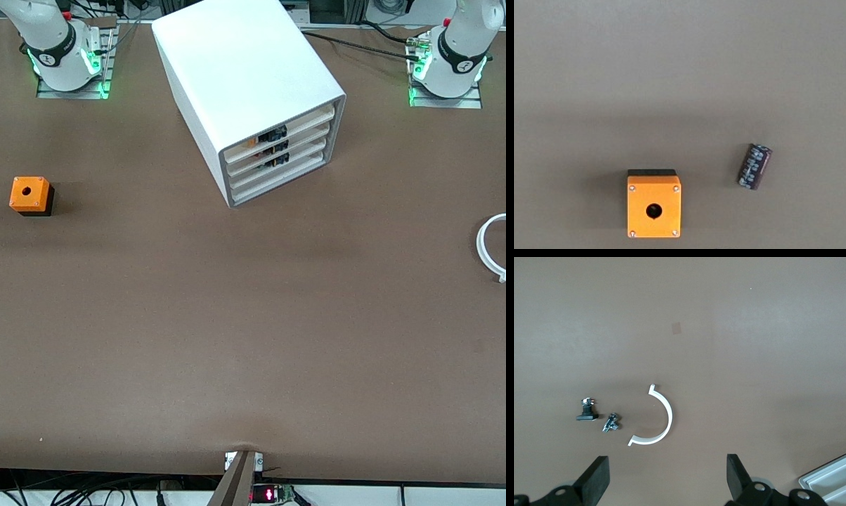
Along the camera's viewing axis, the spot at pixel column 519, row 147 is 580 mm out.
Along the camera's viewing axis, the dark cylinder @ column 755, row 166 is 609 mm out.
The spot at pixel column 747, row 149 is at a depth of 624 mm.
The distance between the lens and the spot at pixel column 796, row 38 is 599 mm.
By my estimate, the spot at pixel column 729, row 51 is 590 mm from the camera.
In camera coordinates, the spot at pixel column 699, row 186 has a depth of 627 mm.
The camera depth at the spot at pixel column 838, row 140 is 638 mm.
The distance between the lens and the spot at pixel column 724, row 60 is 592 mm.
